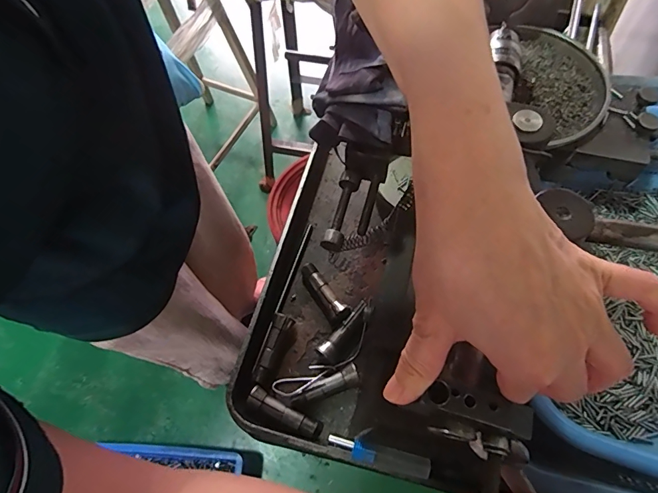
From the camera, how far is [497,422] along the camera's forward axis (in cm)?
20.0

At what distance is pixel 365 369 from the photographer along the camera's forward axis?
45.7cm

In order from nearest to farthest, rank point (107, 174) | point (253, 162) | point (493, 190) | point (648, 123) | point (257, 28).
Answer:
1. point (493, 190)
2. point (107, 174)
3. point (648, 123)
4. point (257, 28)
5. point (253, 162)

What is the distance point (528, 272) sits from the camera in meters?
0.15

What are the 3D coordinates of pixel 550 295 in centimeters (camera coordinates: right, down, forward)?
(8.3, 1.8, 15.9)

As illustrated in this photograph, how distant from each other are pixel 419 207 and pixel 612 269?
0.09 m

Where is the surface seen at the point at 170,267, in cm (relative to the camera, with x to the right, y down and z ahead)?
(-17.8, 2.3, 47.6)

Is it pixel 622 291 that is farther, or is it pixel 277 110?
pixel 277 110

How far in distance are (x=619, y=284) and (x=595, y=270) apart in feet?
0.04

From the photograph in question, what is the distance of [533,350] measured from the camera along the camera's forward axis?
16.0 cm

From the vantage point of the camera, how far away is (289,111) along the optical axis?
1.52 m

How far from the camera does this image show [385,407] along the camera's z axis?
443 millimetres

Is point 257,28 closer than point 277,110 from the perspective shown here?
Yes

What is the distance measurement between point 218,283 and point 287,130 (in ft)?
3.01

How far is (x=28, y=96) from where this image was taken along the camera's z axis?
201 millimetres

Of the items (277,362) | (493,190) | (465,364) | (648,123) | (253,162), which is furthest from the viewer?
(253,162)

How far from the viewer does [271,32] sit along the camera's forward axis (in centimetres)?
103.7

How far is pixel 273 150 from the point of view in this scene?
1.24m

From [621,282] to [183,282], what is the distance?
0.49m

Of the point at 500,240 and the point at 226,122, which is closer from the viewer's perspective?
the point at 500,240

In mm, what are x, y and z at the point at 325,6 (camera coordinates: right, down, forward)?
(-8, -460, 810)

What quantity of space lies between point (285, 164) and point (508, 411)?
125.3 centimetres

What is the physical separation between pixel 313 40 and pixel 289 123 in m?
0.35
